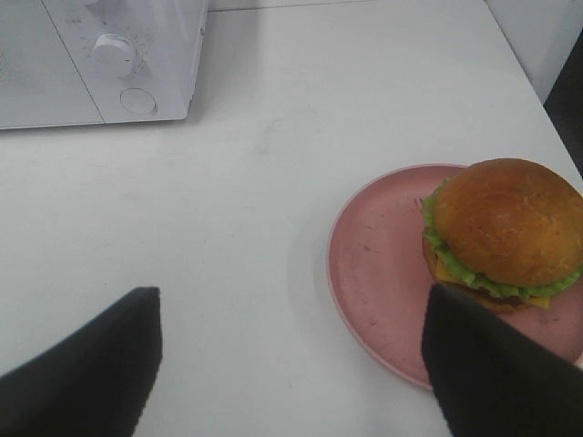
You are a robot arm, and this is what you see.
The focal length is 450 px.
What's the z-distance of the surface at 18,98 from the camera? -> Estimated at 0.482 m.
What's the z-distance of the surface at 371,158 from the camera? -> Estimated at 0.479 m.
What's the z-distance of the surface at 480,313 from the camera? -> Estimated at 0.100 m.
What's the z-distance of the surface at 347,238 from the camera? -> Estimated at 0.410 m.
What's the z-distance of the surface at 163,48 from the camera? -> Estimated at 0.439 m.
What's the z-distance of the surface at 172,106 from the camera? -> Estimated at 0.494 m.
